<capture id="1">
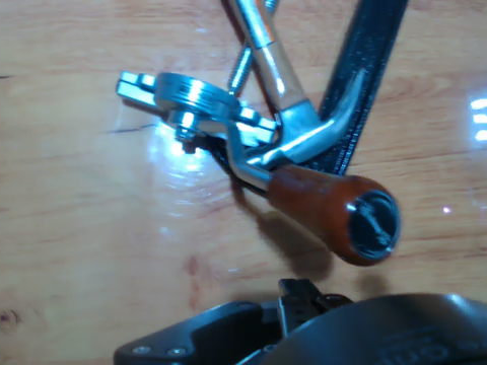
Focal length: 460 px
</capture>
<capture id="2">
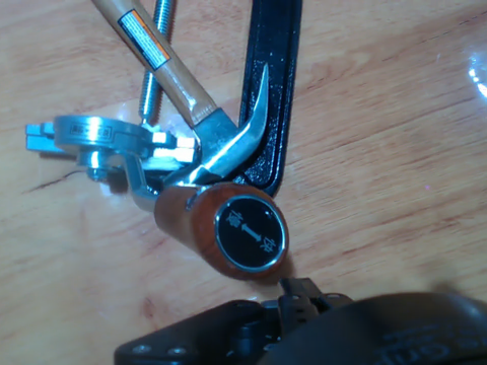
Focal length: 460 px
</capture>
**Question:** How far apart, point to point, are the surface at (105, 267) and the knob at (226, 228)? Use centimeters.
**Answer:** 25.5 cm

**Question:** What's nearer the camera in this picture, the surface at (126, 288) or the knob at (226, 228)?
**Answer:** the knob at (226, 228)

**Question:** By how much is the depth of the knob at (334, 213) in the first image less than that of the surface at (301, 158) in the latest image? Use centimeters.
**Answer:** 20.2 cm

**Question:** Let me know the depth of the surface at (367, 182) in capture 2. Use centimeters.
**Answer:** 42.9 cm

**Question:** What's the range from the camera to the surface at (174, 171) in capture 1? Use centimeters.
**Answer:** 44.3 cm

